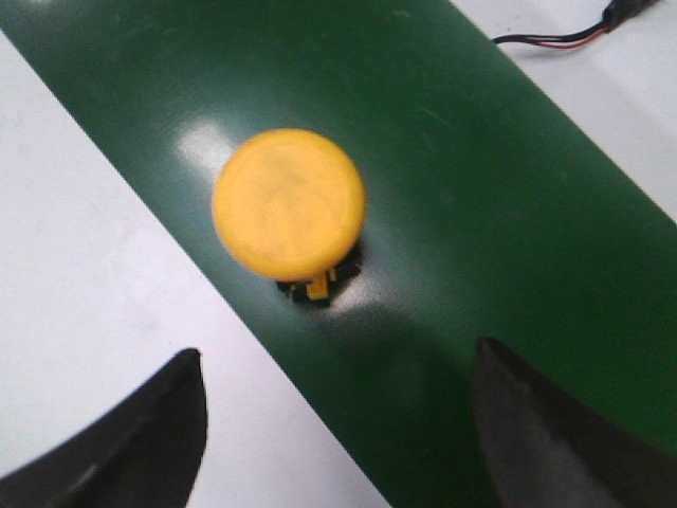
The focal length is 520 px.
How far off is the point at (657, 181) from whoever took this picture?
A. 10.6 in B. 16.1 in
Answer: A
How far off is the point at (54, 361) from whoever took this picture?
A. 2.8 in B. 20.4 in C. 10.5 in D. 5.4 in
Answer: C
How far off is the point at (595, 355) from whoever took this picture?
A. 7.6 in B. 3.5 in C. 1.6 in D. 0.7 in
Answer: A
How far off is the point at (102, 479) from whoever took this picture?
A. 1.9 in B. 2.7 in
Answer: B
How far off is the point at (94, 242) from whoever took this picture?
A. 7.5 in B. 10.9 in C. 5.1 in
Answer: B
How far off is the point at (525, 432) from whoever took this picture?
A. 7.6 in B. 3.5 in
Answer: B
